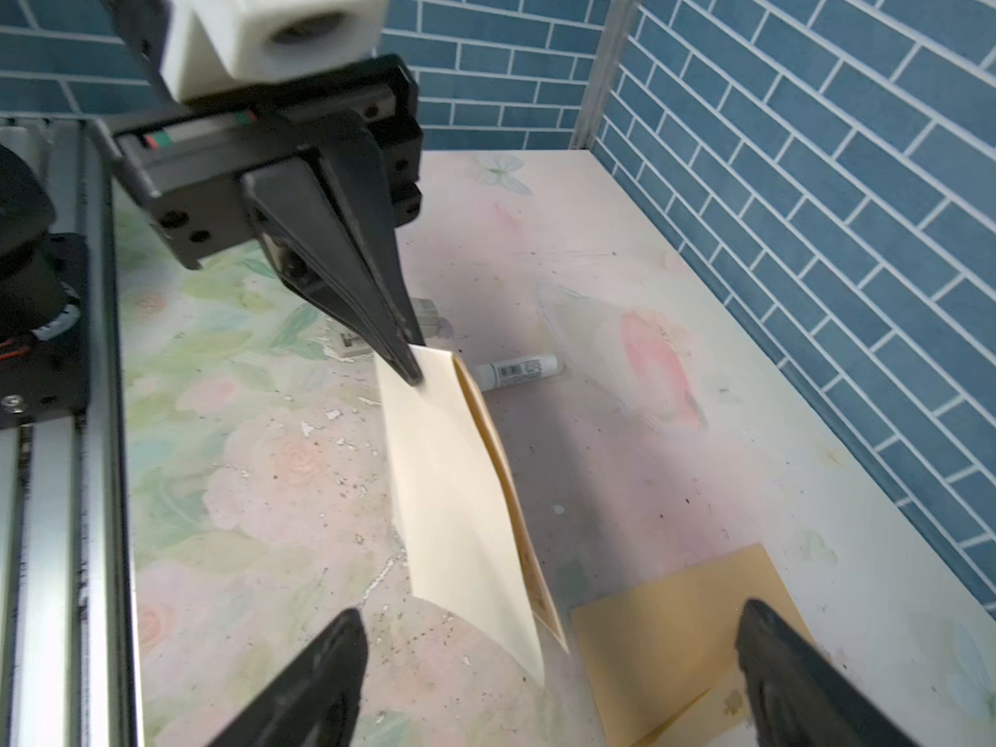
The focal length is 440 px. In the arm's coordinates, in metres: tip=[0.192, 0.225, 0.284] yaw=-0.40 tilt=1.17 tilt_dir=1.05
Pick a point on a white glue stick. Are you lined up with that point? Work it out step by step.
White glue stick: pixel (503, 373)
Spot straight below the gripper: (432, 721)
Offset right in the picture ≈ 0.029 m
Offset up in the picture ≈ 0.272 m
Picture right, in the arm's axes = (cos(yaw), sin(yaw)) = (cos(-0.40), sin(-0.40)) = (0.921, -0.389)
Picture up, in the arm's axes = (-sin(yaw), cos(yaw)) = (0.389, 0.921)
Move = offset right × picture right + offset up × picture up = 0.029 × (0.921, -0.389) + 0.272 × (0.389, 0.921) = (0.133, 0.239) m
New position = tip + move = (0.192, 0.225) + (0.133, 0.239) = (0.325, 0.464) m
Distance to move = √(0.133² + 0.239²) = 0.274 m
Lined up (within 0.02 m)? 0.274 ≥ 0.02, so no
